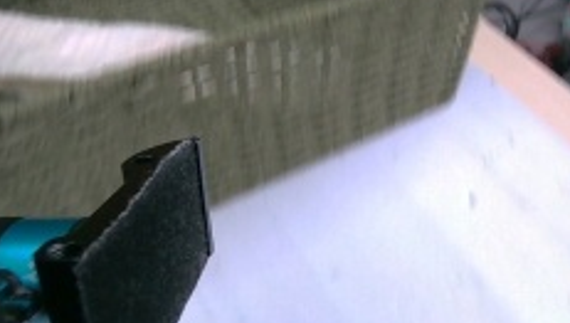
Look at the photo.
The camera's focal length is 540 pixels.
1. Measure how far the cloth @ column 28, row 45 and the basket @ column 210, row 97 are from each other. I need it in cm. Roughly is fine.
approx 21 cm
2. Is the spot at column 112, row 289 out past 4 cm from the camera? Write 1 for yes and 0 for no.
1
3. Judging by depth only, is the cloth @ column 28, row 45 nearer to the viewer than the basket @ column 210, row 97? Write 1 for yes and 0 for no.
0
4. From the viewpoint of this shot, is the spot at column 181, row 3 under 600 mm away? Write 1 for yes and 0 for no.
1
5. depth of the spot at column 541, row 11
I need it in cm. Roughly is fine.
161 cm from the camera.
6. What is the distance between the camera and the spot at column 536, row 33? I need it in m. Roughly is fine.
1.53 m.
